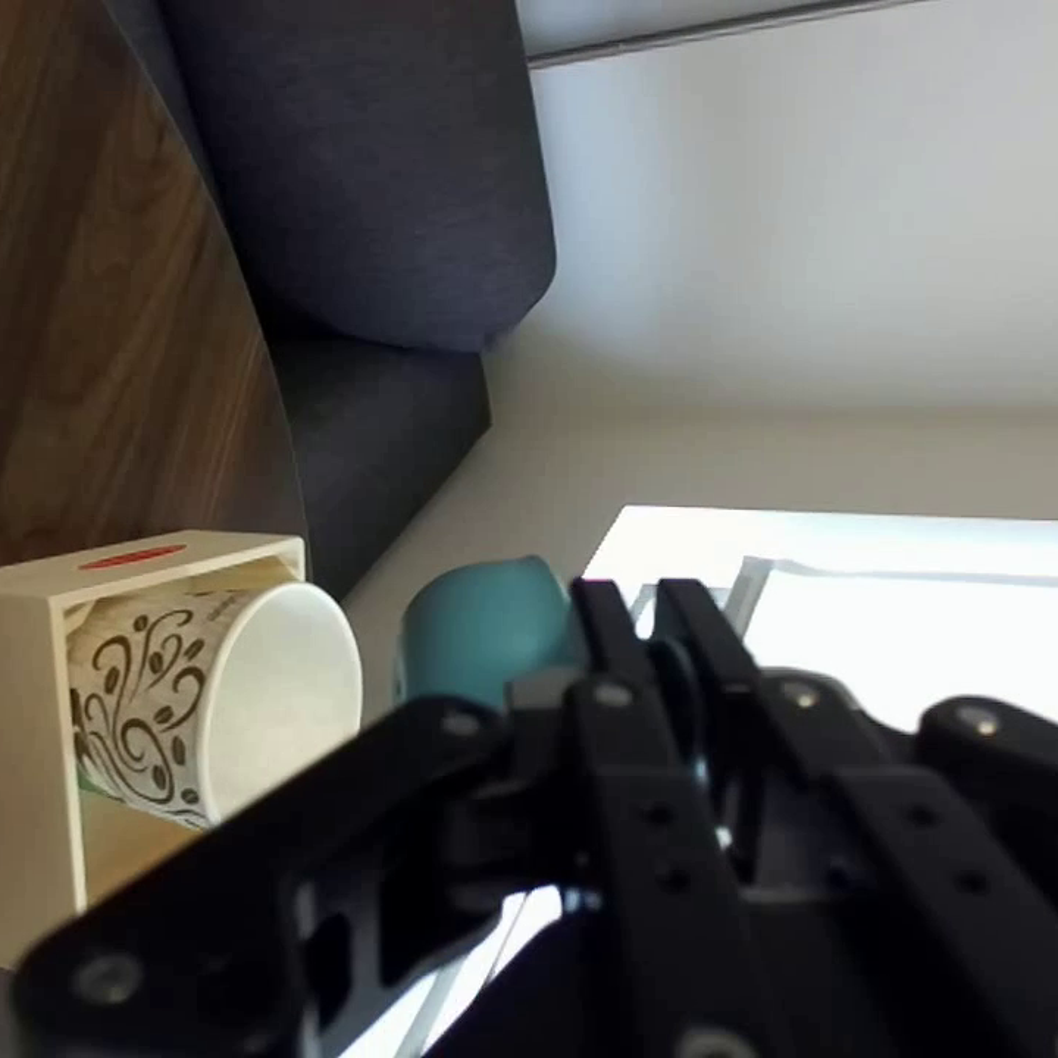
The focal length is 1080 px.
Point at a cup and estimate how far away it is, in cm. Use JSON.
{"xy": [213, 673], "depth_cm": 31.5}
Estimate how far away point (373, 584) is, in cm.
159.6
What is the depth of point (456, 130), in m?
1.373
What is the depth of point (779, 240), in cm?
156.7
